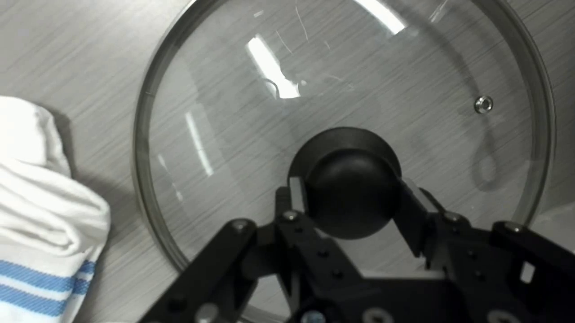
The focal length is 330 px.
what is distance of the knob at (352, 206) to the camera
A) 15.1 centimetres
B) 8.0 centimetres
A)
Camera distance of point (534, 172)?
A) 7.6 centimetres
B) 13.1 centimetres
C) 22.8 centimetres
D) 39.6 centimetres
C)
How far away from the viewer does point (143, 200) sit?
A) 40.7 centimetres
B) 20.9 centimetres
B)
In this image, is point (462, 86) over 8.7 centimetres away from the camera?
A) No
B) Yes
B)
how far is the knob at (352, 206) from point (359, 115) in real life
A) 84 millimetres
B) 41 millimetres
A)
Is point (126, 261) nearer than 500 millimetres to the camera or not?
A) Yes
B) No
A)
